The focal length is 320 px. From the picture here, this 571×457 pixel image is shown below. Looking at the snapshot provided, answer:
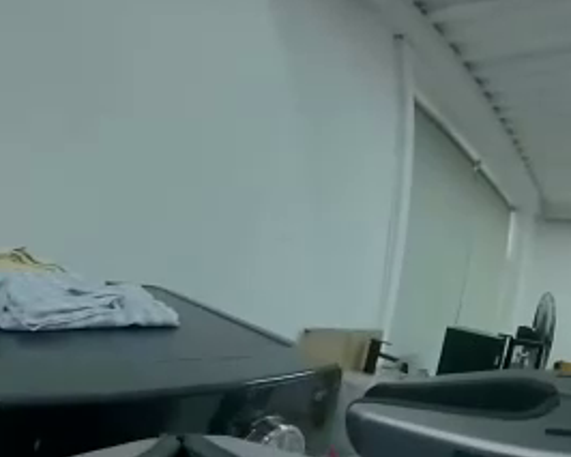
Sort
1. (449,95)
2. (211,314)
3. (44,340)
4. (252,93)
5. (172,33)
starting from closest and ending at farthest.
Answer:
(44,340), (211,314), (172,33), (252,93), (449,95)

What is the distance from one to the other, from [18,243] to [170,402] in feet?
2.47

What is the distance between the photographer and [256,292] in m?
1.18

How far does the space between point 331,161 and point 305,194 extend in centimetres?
22.4

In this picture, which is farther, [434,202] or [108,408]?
[434,202]

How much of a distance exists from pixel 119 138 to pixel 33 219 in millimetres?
331

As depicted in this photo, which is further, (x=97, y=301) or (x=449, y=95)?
(x=449, y=95)

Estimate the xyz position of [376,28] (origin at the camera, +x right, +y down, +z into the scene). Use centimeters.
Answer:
(56.1, -111.4, 181.0)

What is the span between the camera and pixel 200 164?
1.01 m

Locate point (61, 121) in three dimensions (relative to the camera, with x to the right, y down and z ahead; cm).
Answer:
(-55.6, -30.9, 70.4)

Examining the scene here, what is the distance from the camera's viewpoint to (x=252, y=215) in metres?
1.16

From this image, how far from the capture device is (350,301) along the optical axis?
1.62 metres

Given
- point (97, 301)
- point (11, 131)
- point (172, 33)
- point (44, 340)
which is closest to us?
point (44, 340)

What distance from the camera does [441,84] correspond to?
7.822 feet

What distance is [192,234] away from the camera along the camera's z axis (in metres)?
0.99

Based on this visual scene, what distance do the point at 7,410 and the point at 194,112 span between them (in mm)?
1014

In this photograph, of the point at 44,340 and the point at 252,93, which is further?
the point at 252,93

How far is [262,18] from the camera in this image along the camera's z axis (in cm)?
120.5

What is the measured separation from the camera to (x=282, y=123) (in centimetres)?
125.8

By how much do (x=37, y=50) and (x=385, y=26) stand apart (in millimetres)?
1871

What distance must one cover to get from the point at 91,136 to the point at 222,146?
42.7cm

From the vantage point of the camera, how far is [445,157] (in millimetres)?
2742

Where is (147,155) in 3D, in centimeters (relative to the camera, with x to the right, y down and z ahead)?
(-38.5, -22.4, 88.0)
